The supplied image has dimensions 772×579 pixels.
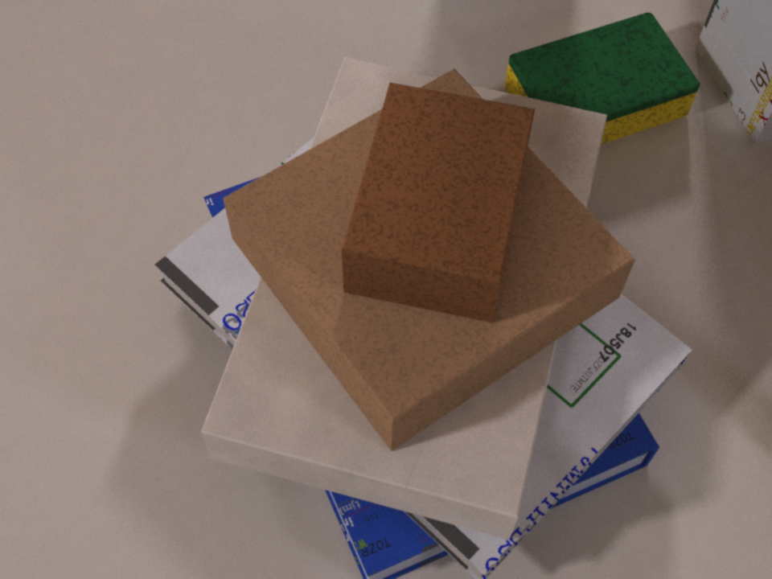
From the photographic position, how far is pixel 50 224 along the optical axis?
53.9 centimetres

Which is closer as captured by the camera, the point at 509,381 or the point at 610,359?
the point at 509,381

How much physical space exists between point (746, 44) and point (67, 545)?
0.410 metres

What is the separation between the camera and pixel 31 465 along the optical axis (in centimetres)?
47.8

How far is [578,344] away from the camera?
0.464 m

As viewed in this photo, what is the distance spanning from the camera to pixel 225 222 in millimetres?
492

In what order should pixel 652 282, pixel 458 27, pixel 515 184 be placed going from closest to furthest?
pixel 515 184, pixel 652 282, pixel 458 27

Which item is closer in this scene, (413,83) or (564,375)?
(564,375)

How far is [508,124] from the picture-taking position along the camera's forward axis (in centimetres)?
40.1

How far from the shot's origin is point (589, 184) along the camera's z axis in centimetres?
46.7

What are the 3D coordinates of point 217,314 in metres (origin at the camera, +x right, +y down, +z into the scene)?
(-0.074, 0.011, 0.469)

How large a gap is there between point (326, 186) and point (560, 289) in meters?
0.101

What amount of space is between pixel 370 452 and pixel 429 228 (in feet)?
0.299

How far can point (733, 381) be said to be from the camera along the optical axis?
0.501 m

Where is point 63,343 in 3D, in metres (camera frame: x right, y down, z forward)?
(-0.154, 0.026, 0.507)

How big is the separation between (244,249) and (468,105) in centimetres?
11.1

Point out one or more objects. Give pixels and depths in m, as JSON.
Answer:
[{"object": "sponge", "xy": [609, 75], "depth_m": 0.554}]

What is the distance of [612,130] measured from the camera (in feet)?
1.823
